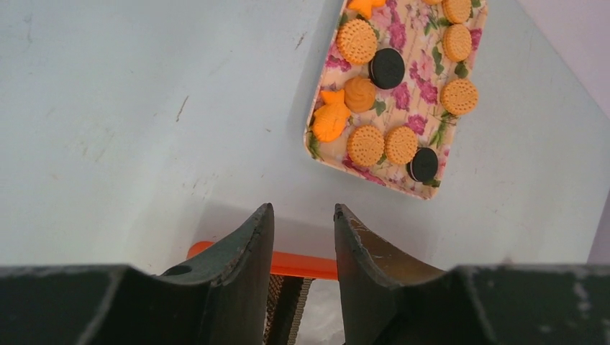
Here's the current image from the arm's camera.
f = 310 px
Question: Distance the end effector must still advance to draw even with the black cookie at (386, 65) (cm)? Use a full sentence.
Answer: In the gripper's forward direction, the gap from the tips to the black cookie at (386, 65) measures 23.9 centimetres.

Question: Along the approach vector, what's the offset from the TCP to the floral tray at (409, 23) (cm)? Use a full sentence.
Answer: Projected onto the approach axis, the distance from the fingertips to the floral tray at (409, 23) comes to 30.3 centimetres.

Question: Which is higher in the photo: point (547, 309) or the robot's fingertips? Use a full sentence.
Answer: The robot's fingertips are higher in the photo.

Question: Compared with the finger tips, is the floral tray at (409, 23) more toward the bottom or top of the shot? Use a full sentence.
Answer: The floral tray at (409, 23) is closer to the top edge than the finger tips.

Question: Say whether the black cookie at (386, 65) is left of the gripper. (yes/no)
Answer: no

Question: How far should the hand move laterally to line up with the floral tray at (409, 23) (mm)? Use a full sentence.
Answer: The side-to-side move that centers the gripper on the floral tray at (409, 23) is 130 millimetres to the right.

